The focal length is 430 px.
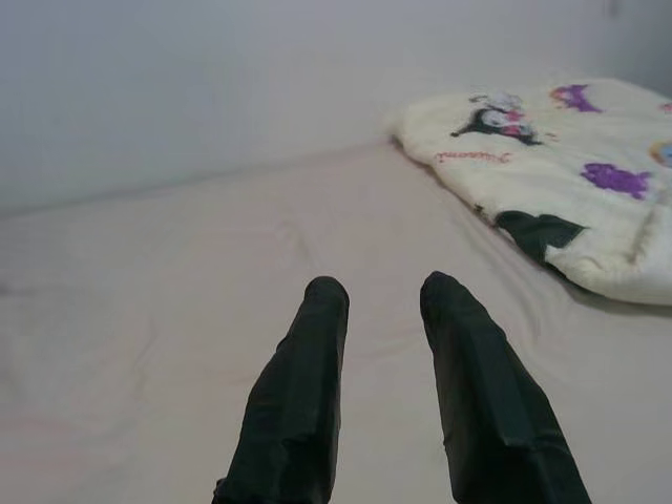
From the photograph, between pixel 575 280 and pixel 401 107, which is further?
pixel 401 107

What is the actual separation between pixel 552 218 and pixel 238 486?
690mm

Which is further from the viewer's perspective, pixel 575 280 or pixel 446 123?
pixel 446 123

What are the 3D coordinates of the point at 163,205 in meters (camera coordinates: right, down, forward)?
(-0.371, -0.099, 0.898)

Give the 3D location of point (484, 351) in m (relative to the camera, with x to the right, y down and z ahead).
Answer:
(0.024, 0.017, 0.073)

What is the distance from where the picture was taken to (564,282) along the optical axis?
0.622m

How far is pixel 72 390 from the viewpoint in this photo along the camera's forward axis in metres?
0.551

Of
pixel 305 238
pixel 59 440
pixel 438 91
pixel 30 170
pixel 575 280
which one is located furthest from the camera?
pixel 438 91

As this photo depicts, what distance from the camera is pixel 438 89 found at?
1.023m

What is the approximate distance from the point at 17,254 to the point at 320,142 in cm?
66.0

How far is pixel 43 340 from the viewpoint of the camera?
0.624 metres

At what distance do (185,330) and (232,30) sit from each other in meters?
0.594

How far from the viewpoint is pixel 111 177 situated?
935 mm

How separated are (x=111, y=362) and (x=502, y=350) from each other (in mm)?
625

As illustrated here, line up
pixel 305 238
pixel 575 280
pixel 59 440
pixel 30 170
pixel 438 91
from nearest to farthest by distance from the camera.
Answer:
1. pixel 59 440
2. pixel 575 280
3. pixel 305 238
4. pixel 30 170
5. pixel 438 91

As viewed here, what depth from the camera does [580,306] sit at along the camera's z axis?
0.586m

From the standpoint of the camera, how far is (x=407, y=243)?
73.5 cm

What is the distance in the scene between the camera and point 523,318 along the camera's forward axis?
579mm

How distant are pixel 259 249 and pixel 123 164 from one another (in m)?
0.414

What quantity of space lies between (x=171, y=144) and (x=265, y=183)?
0.218 m

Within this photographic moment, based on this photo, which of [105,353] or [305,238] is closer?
[105,353]

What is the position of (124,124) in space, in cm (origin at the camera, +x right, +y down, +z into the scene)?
(-44.8, -26.6, 88.4)

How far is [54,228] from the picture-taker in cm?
86.5
